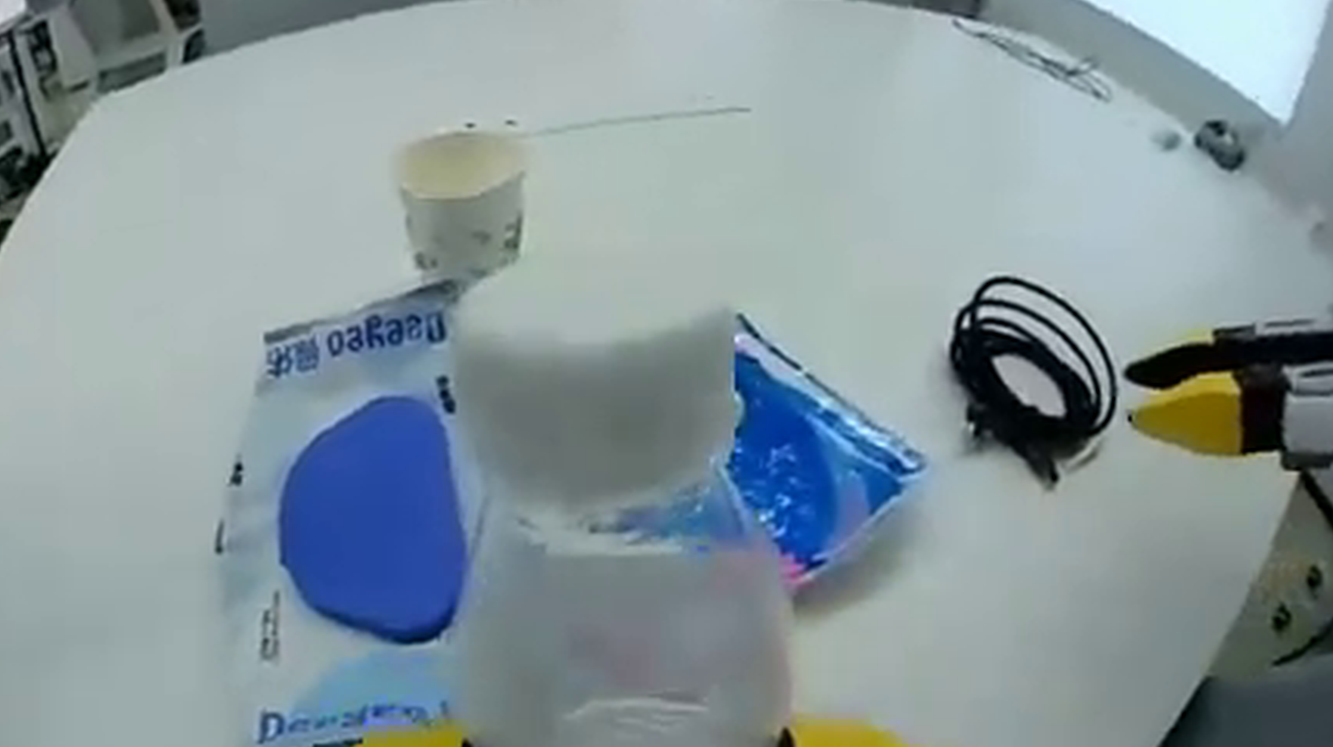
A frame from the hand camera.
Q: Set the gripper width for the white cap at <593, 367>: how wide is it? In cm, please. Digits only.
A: 2.6
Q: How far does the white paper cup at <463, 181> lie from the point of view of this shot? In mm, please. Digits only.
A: 277
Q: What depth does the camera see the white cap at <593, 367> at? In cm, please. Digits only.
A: 5.7
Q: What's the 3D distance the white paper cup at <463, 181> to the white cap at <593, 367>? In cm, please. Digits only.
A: 25.8
